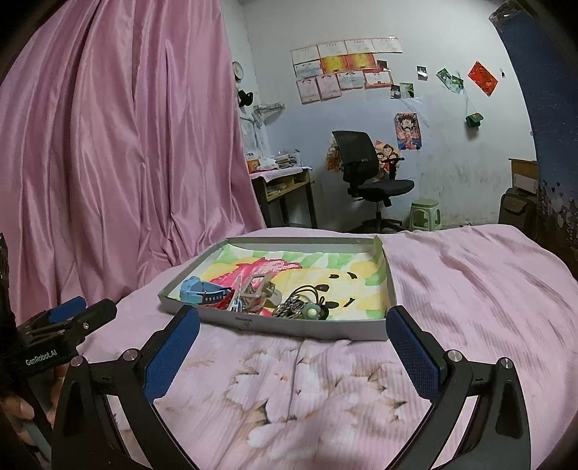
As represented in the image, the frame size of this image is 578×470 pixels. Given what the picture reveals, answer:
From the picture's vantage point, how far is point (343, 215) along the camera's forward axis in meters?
2.18

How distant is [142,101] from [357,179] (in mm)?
1629

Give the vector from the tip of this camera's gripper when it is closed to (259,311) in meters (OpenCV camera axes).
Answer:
(-0.046, 0.059, 0.175)

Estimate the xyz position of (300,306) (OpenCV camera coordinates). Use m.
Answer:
(0.012, 0.083, 0.288)

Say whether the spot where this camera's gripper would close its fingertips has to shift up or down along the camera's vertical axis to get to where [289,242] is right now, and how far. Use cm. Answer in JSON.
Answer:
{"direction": "up", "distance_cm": 3.9}

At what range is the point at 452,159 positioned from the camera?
161.4cm

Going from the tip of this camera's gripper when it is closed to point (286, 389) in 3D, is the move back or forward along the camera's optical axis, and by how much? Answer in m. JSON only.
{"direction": "forward", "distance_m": 0.051}

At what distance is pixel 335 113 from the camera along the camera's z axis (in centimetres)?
185.0

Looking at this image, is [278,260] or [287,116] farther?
[287,116]

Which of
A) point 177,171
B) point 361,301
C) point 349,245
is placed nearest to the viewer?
point 361,301

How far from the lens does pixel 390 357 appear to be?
195 millimetres

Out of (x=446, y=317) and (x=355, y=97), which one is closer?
(x=446, y=317)

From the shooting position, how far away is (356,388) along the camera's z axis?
161mm

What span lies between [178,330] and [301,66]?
98.16 inches

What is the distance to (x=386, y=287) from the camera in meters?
0.30

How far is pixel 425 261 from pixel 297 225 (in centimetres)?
197.4

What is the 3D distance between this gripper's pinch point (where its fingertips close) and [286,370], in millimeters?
121

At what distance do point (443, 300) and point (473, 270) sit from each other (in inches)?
4.32

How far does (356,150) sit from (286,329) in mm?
1779

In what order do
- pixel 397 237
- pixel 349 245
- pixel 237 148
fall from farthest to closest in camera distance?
pixel 237 148 > pixel 397 237 > pixel 349 245

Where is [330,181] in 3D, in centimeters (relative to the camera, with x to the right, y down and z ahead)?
(38.9, -61.2, 210.6)

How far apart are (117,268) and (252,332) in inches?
17.50

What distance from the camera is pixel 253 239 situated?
50.9 cm

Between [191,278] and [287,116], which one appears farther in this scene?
[287,116]

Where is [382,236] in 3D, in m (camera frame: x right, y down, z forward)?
(0.254, -0.020, 0.577)

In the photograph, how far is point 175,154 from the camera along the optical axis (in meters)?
0.89

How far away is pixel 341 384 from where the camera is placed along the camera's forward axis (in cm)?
17.1
